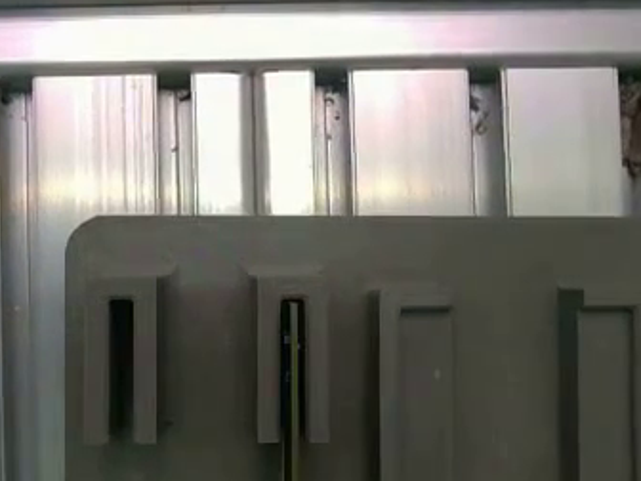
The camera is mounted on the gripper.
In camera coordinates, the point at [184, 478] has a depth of 17.6 cm.
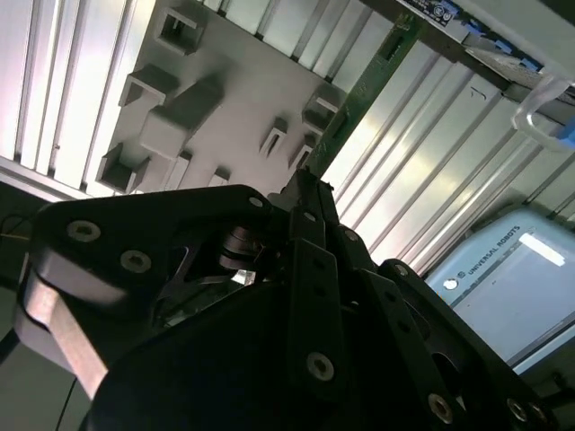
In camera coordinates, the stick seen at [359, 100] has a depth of 16.5 cm.
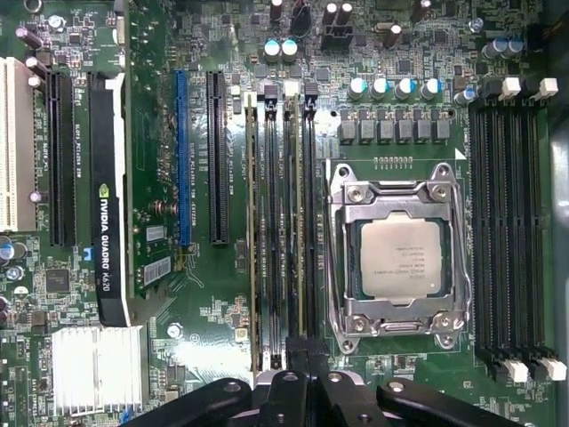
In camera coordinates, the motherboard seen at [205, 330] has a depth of 18.9 cm.
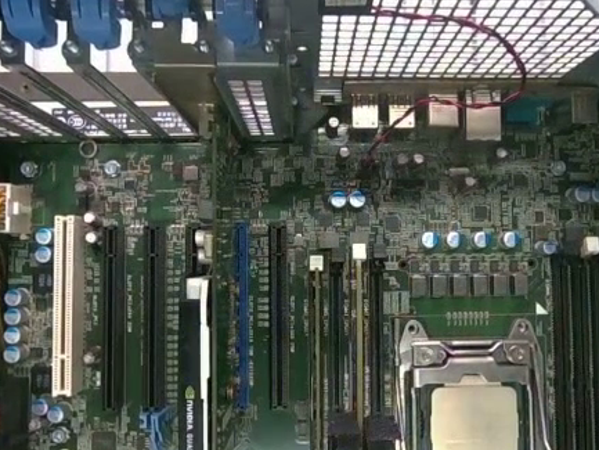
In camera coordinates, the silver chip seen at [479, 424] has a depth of 26.3 cm.
